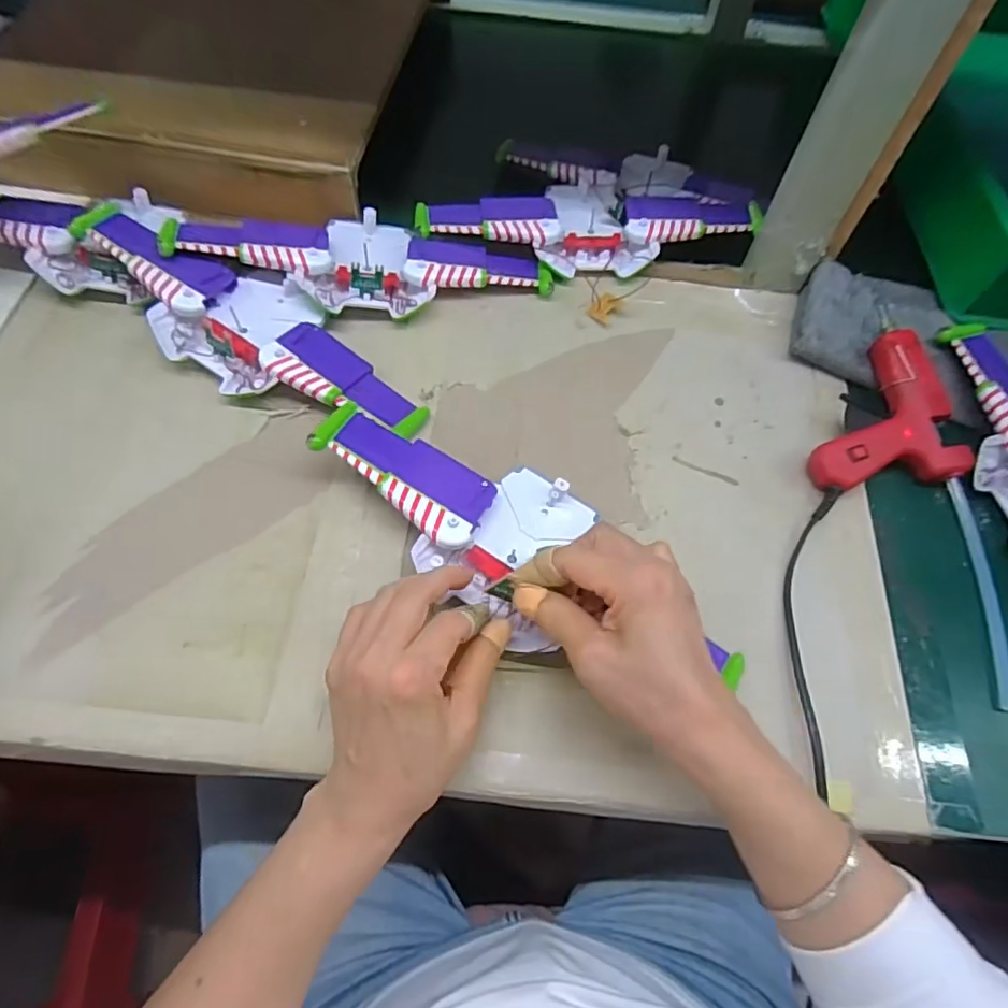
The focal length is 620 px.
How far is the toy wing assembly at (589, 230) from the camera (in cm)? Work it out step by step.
Edges: (413, 219), (756, 234)
True size ≈ 29.7 cm
Size in the image = sqrt((756 - 413)^2 + (234 - 219)^2) = 343 px
Depth = focal length * true size / size in the image = 620 * 29.7 / 343 = 53.7 cm
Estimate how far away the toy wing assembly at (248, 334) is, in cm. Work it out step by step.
Edges: (74, 219), (426, 420)
True size ≈ 29.6 cm
Size in the image = sqrt((426 - 74)^2 + (420 - 219)^2) = 405 px
Depth = focal length * true size / size in the image = 620 * 29.6 / 405 = 45.3 cm
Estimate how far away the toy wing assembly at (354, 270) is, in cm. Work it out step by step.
Edges: (160, 246), (552, 278)
True size ≈ 31.4 cm
Size in the image = sqrt((552 - 160)^2 + (278 - 246)^2) = 393 px
Depth = focal length * true size / size in the image = 620 * 31.4 / 393 = 49.5 cm
